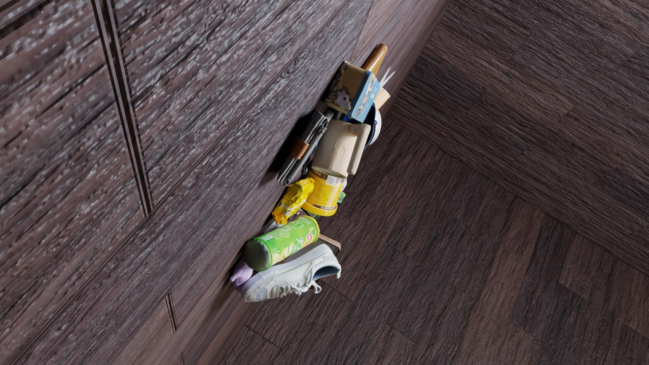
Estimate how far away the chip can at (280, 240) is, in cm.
103.8
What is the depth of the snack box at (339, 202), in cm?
133.5
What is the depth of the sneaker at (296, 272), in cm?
107.0
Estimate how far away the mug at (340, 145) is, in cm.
94.9
